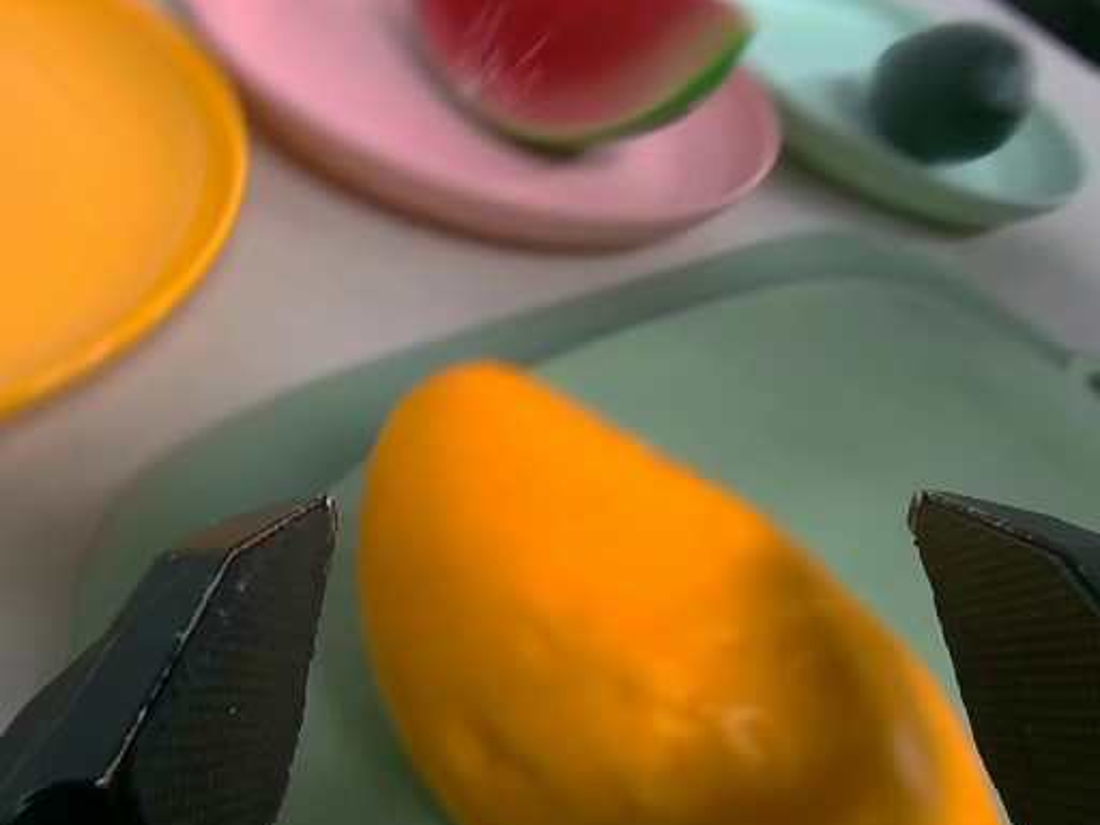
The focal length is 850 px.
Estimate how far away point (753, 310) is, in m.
0.26
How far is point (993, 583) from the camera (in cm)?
8.6
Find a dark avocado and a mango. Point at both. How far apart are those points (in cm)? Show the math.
Dark avocado: pixel (954, 93), depth ≈ 33.3 cm
Mango: pixel (660, 679), depth ≈ 9.5 cm
Difference across the image ≈ 22.4 cm
Depth difference = 33.3 − 9.5 = 23.8 cm
Distance = √(difference across the image² + depth difference²) = √(22.4² + 23.8²) = 32.7 cm
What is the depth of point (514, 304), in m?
0.22
